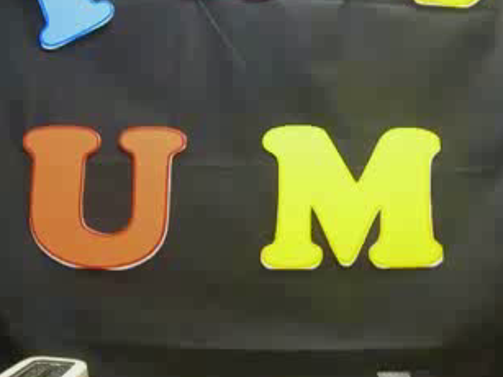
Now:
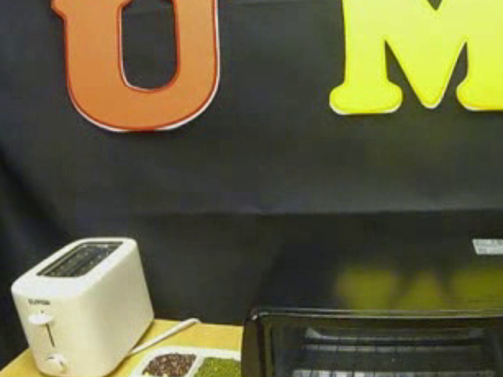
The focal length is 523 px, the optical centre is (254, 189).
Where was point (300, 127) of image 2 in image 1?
[234, 276]
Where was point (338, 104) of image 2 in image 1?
[267, 259]
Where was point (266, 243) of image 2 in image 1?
[197, 372]
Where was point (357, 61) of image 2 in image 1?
[287, 224]
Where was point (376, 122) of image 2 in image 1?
[299, 276]
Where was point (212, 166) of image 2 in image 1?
[154, 304]
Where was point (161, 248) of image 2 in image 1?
[105, 372]
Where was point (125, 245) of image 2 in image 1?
[76, 365]
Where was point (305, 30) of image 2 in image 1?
[244, 193]
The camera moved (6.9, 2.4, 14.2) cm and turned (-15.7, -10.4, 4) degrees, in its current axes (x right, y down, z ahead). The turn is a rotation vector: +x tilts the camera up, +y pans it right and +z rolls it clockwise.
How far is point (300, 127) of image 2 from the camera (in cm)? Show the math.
Match in image 1: (234, 276)
Lens distortion: too large to triangulate
Depth ≈ 86.1 cm
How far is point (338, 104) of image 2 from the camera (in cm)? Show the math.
Match in image 1: (267, 259)
Lens distortion: too large to triangulate
Depth ≈ 84.9 cm
